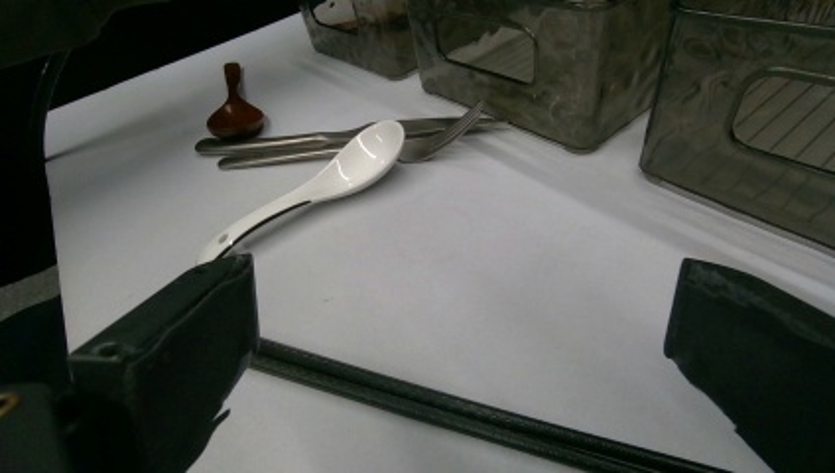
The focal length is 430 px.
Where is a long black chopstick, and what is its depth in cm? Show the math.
Position in the image: (572, 448)
Opposite edges: (480, 437), (489, 407)
Size in pixels = sqrt((489 - 480)**2 + (437 - 407)**2) = 31 px
Actual size ~ 1.0 cm
Distance from the camera = focal length * actual size / size in pixels = 430 * 1.0 / 31 = 13.9 cm
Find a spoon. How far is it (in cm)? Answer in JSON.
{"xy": [363, 162], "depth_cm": 24.1}
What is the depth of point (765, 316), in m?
0.064
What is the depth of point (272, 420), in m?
0.158
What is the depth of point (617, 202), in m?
0.202
